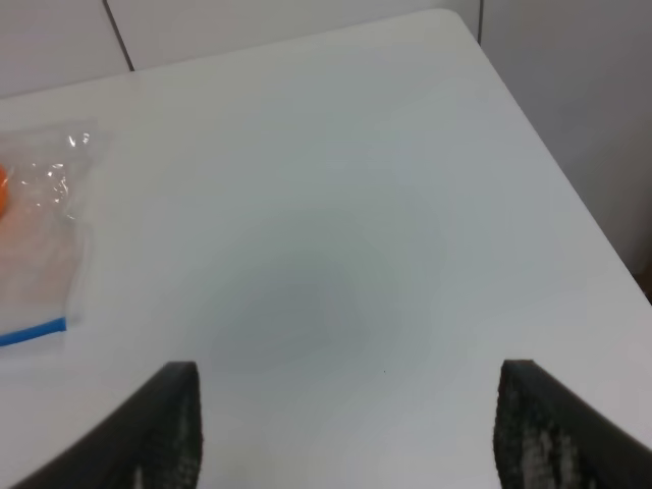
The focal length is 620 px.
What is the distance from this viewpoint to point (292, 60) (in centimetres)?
64.1

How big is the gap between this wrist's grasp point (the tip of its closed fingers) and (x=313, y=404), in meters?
0.274

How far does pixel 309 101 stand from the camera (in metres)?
0.594

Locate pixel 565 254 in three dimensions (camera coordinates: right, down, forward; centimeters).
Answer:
(16.8, 0.6, 44.3)

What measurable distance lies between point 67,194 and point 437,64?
36.5 centimetres

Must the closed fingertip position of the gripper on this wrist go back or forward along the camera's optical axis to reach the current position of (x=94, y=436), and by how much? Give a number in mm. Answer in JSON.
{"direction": "back", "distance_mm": 30}

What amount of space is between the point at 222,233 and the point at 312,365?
0.142 m

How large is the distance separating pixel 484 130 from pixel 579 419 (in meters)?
0.476

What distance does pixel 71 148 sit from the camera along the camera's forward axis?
0.578 metres

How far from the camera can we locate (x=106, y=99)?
24.65 inches

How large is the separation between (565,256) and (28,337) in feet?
1.251

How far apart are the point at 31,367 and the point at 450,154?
1.176 feet

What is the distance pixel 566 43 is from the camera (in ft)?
2.401

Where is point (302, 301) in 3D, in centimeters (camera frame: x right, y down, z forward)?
(-1.9, 3.9, 43.9)

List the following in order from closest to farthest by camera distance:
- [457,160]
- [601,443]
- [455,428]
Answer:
[601,443], [455,428], [457,160]

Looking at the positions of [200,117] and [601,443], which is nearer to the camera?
[601,443]

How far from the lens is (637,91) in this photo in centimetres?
81.3

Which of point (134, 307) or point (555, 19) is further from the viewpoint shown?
point (555, 19)

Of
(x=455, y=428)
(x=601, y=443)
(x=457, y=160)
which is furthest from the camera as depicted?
(x=457, y=160)

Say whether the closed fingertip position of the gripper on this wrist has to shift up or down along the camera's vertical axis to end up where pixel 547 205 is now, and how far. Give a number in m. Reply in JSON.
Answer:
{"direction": "up", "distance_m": 0.060}

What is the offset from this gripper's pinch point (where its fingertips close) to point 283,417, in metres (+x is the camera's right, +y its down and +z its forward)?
(-0.030, 0.076, 0.261)

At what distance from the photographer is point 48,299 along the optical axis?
46.2cm

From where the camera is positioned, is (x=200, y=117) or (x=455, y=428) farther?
(x=200, y=117)

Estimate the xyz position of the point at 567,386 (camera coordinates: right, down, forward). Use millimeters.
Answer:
(143, 85, 375)

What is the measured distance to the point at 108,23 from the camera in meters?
0.613

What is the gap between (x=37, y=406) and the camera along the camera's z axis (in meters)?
0.404

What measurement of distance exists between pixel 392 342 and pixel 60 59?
459 mm
